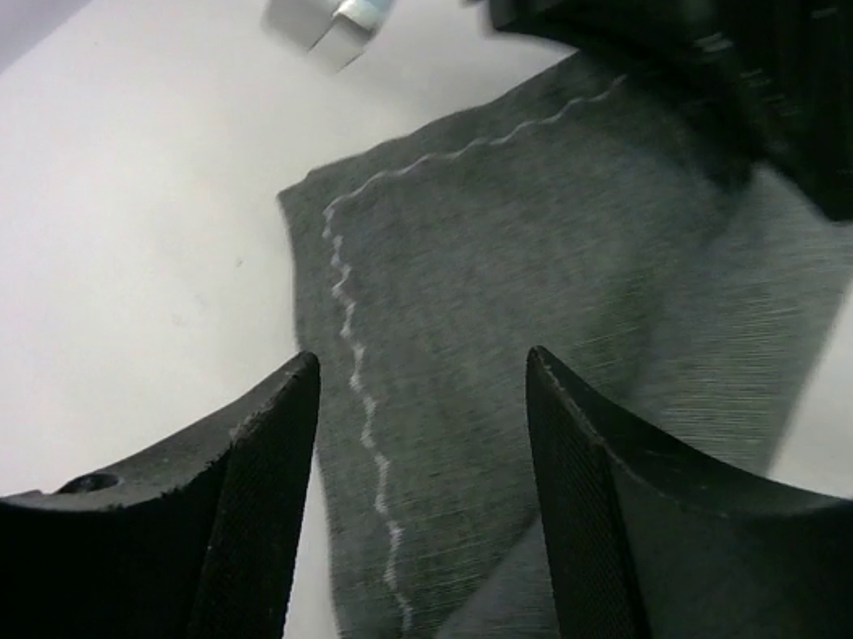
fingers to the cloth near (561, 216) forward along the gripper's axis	4 inches.
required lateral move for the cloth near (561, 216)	Right.
